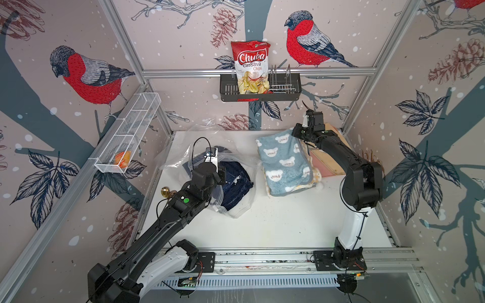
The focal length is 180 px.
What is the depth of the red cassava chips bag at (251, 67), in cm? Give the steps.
Edges: (250, 40), (252, 94)
True size ≈ 23.7 cm
Apparent size = sqrt((252 - 250)^2 + (94 - 40)^2) = 54 px
Distance from the camera = focal length * true size / apparent size = 180 * 23.7 / 54 = 79.0 cm
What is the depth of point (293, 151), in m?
0.914
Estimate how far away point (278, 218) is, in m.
0.869
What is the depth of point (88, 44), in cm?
66.7
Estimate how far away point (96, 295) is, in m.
0.409
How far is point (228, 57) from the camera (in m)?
0.931
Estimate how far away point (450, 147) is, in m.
0.626
